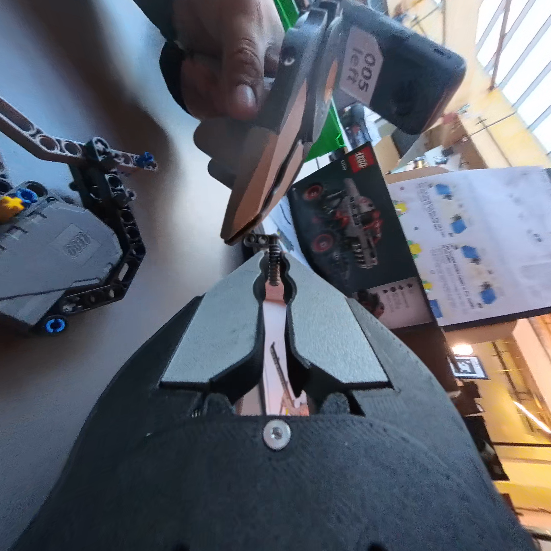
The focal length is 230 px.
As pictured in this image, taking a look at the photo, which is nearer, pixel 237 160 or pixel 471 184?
pixel 237 160

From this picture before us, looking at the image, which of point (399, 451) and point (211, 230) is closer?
point (399, 451)

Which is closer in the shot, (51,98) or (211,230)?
(51,98)

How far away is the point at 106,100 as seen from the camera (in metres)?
0.156

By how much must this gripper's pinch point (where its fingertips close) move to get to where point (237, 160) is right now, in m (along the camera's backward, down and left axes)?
(0.014, -0.055, 0.022)

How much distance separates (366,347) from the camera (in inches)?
2.93

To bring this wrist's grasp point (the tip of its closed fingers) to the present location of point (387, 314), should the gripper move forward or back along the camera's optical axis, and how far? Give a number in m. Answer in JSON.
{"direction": "forward", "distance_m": 0.134}

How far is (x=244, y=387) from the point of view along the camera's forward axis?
71 millimetres

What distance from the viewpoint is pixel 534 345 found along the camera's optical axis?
477.8cm

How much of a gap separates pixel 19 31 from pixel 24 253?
143 mm

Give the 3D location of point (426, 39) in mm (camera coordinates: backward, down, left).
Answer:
(-144, -147, -94)

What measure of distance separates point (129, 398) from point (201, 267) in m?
0.130

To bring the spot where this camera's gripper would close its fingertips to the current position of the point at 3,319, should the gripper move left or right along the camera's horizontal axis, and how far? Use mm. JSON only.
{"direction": "left", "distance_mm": 86}

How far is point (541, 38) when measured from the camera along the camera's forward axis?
4627 mm

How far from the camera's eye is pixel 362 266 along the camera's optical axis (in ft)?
1.016

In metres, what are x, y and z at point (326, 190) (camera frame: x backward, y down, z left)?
(-0.352, -0.129, -0.078)

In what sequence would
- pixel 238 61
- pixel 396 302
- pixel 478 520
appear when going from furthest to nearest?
pixel 396 302, pixel 238 61, pixel 478 520

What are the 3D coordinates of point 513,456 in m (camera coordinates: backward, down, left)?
(-4.416, 3.451, -4.553)

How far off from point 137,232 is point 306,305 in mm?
89

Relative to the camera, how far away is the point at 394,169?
193.8 cm

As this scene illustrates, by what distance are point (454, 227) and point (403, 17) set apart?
7.493 metres

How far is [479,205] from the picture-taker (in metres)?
0.442

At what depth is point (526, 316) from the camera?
38.4cm

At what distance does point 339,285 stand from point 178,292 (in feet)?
0.746

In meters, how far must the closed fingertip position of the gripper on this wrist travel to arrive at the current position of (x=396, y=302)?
0.203

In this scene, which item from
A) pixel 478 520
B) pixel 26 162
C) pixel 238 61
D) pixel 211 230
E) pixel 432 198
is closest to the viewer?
pixel 478 520

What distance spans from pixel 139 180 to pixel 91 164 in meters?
0.056
